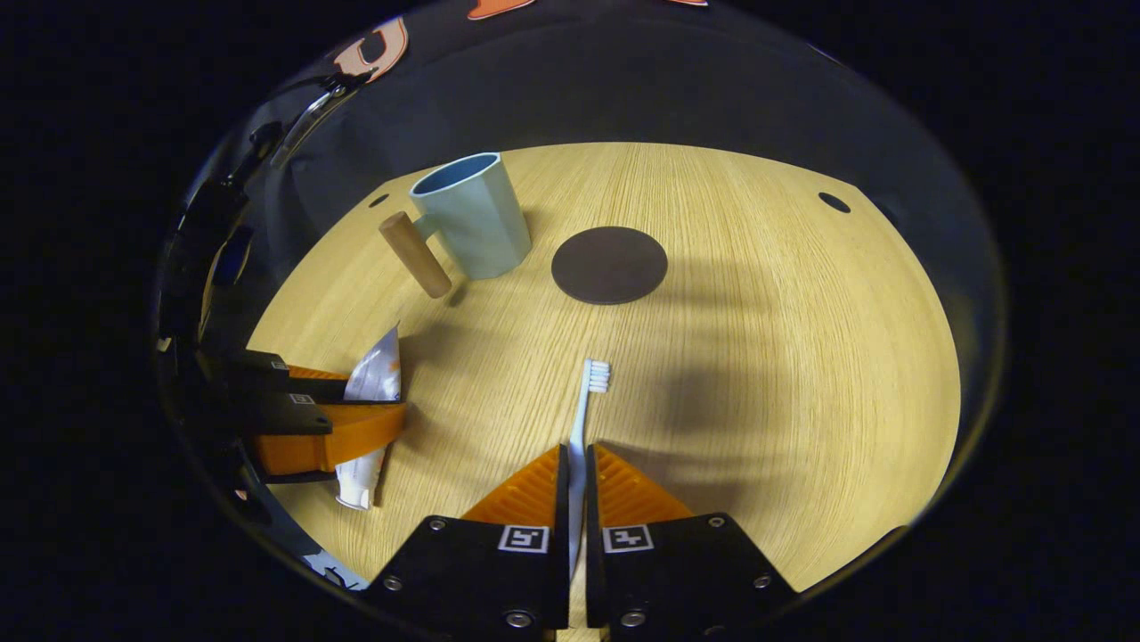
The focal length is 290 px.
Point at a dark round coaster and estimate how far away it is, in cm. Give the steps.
Location: (611, 264)
Endpoints: (551, 265), (666, 265)
Span in the image = 666 - 551 = 115 px
True span ~ 9.3 cm
Depth = focal length * true span / span in the image = 290 * 9.3 / 115 = 23.5 cm
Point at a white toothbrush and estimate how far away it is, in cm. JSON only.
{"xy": [595, 373], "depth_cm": 17.1}
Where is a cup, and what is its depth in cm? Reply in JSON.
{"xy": [465, 199], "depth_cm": 17.1}
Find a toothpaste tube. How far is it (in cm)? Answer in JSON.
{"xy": [374, 382], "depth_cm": 17.4}
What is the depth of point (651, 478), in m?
0.132
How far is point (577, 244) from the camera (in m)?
0.241
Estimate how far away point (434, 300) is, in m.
0.242
